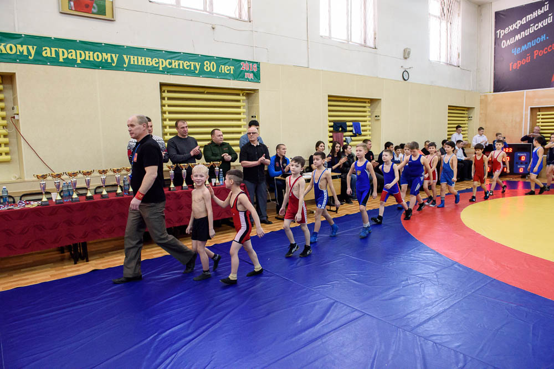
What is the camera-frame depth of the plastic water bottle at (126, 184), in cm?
548.8
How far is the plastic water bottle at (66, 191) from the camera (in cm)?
497.3
